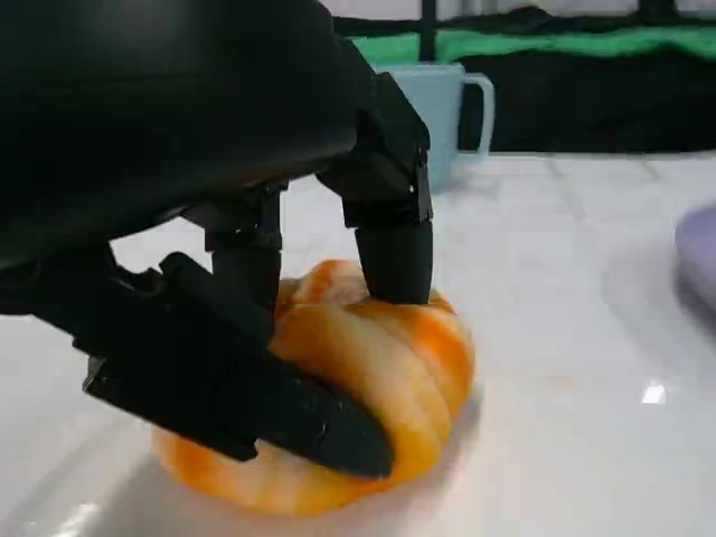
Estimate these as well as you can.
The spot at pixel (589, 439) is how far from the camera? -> It's roughly 6 inches from the lens.
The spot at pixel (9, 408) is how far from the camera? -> It's roughly 7 inches from the lens.
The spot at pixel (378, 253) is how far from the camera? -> It's roughly 5 inches from the lens.
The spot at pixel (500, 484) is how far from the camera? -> It's roughly 5 inches from the lens.
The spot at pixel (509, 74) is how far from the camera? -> It's roughly 26 inches from the lens.
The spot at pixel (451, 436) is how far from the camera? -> It's roughly 6 inches from the lens.
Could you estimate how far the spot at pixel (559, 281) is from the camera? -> Around 10 inches.
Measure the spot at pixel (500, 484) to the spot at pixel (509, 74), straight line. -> The distance is about 26 inches.
